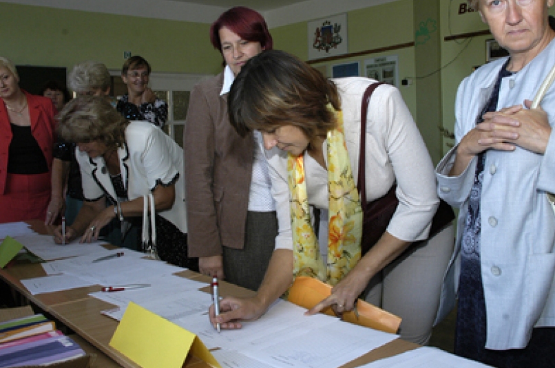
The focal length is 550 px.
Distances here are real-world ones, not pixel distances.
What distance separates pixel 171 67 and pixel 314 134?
6635mm

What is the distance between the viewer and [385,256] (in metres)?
1.43

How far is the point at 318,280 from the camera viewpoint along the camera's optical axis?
1.46 m

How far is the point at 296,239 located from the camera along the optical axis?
155 cm

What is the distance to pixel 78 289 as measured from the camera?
1.82 metres

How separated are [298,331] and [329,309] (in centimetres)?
18

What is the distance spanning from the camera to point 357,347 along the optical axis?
1155mm

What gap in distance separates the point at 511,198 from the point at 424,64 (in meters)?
5.54

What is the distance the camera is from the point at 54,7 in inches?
261

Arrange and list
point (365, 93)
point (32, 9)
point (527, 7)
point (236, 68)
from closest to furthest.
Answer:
point (527, 7) < point (365, 93) < point (236, 68) < point (32, 9)

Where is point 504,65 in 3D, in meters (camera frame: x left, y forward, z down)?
(-0.55, 1.29, -0.29)

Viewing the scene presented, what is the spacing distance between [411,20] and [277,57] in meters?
5.64

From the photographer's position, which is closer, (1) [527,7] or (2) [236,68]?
(1) [527,7]

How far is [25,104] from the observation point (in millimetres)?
3599

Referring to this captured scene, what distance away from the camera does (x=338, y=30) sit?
24.0 feet

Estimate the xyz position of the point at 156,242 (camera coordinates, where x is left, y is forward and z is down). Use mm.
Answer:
(536, 2454, 259)

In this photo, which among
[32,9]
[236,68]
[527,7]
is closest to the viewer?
[527,7]

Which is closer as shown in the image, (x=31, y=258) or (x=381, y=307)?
(x=381, y=307)

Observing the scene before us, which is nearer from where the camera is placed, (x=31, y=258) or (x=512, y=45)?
(x=512, y=45)

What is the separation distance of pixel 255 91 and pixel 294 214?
15.8 inches

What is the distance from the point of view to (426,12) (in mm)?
6267

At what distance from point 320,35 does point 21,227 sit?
5.38 meters

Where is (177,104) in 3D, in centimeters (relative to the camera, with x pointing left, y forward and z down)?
(144, 791, -115)
